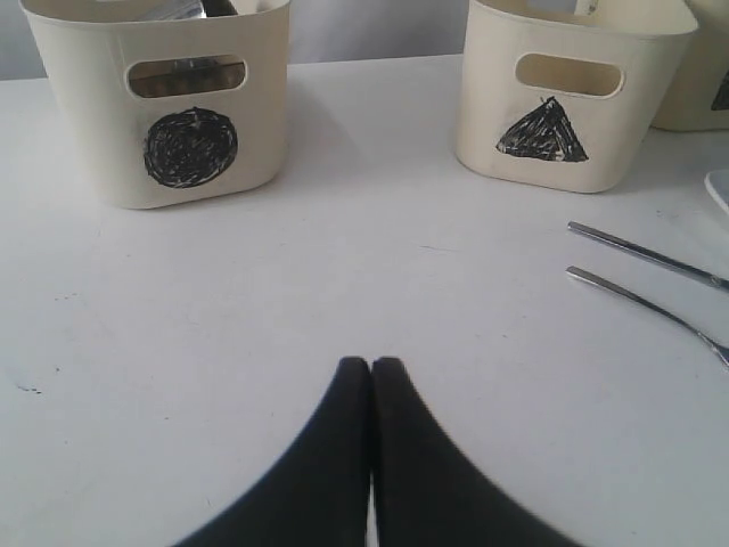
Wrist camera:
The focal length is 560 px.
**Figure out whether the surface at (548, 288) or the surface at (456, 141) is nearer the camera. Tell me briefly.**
Closer: the surface at (548, 288)

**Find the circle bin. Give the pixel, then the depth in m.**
(161, 101), 0.371 m

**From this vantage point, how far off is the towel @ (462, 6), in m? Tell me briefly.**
No towel in view, so I can't say.

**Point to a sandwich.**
I can't find the sandwich in this picture.

